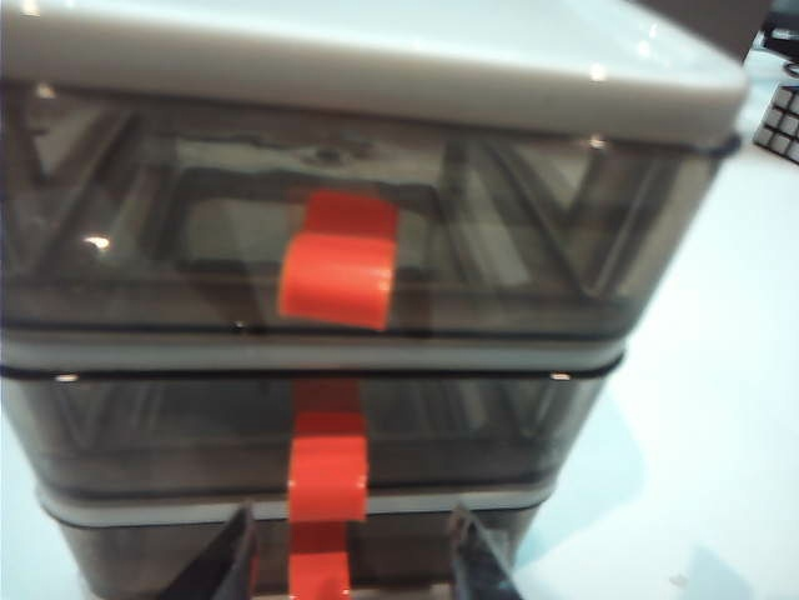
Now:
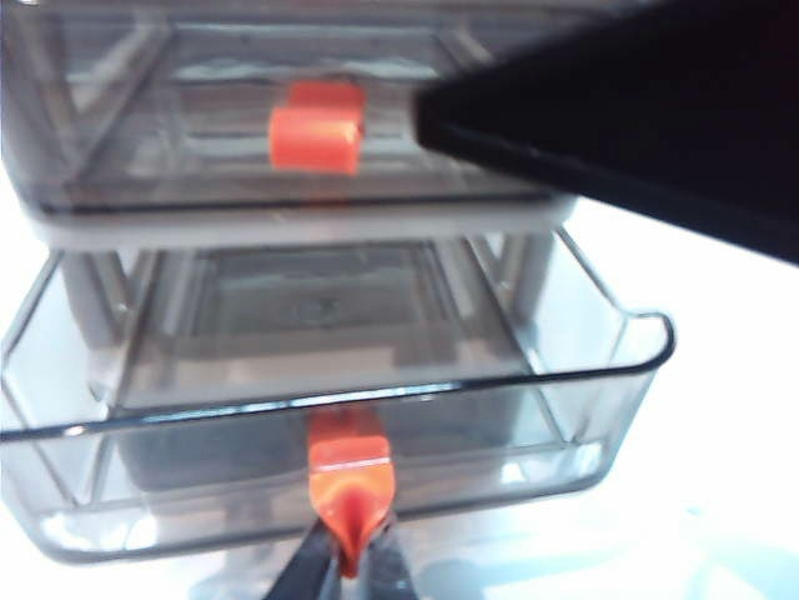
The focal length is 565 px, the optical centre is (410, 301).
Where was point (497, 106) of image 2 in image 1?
moved
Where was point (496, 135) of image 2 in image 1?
moved
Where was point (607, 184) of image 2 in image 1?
moved
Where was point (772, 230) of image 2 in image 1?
moved
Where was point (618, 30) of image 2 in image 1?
moved
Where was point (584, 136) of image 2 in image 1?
moved
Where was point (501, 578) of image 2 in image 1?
out of view
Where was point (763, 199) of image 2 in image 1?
moved
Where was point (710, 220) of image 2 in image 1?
moved
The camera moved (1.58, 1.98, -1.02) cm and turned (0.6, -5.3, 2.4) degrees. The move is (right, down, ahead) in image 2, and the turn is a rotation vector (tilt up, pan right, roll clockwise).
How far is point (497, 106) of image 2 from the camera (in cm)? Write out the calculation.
Match in image 1: it moved, so can't triangulate
Estimated depth ~ 10.7 cm
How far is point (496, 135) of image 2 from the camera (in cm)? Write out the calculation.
Match in image 1: it moved, so can't triangulate
Estimated depth ~ 10.6 cm
